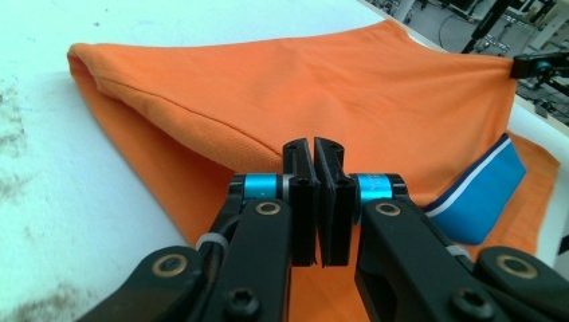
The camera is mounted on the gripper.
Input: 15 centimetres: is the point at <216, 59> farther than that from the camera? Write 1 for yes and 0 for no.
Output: 1
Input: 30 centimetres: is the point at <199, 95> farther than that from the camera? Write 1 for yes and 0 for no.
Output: 0
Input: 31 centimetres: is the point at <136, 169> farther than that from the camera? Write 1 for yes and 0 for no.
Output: 0
